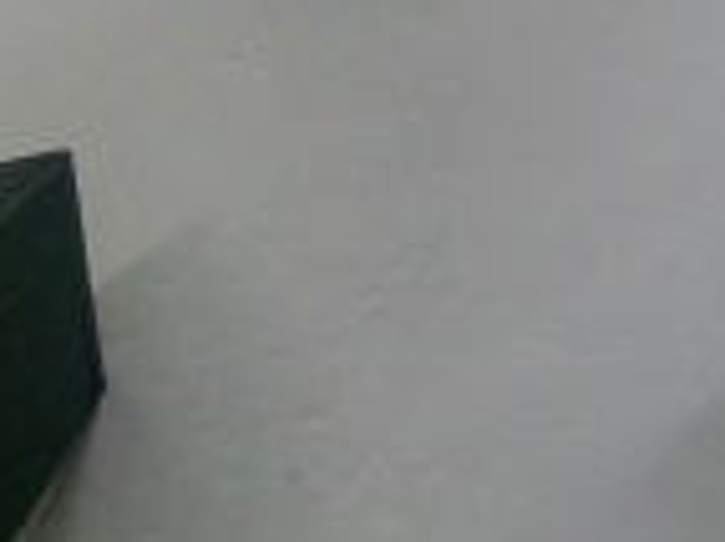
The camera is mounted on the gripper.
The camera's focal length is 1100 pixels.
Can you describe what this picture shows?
A blurry view of a mostly bare, light grey surface with a dark, angular, box-like object partly in view on the left, casting a soft shadow.
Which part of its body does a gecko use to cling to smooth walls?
Its toe pads
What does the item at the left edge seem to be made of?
Possibly dark plastic or painted material
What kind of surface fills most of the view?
A plain, pale grey surface
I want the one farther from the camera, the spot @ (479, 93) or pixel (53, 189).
the spot @ (479, 93)
